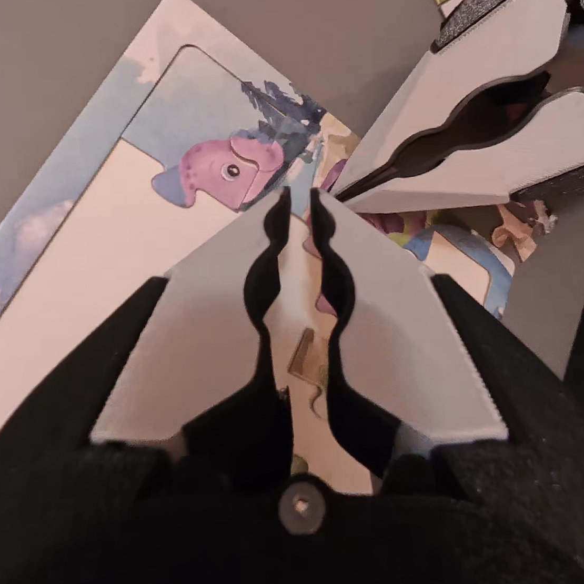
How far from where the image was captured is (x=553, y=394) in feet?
0.234

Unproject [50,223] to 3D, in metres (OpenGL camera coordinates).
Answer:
(-0.073, 0.022, -0.129)

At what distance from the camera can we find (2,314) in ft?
0.411

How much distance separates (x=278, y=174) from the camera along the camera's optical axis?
0.163 metres

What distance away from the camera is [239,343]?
0.080m

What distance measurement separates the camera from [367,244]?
0.104 metres

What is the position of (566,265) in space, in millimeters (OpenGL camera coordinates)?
(173, 20, -260)

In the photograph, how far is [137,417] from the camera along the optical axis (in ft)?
0.231

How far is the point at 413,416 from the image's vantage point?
0.069 meters

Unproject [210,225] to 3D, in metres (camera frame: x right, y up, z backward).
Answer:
(-0.030, 0.026, -0.152)

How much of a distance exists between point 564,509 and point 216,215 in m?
0.127

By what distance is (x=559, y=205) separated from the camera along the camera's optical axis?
0.842 feet

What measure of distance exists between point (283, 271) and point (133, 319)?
0.284 ft

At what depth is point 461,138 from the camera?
21.4cm
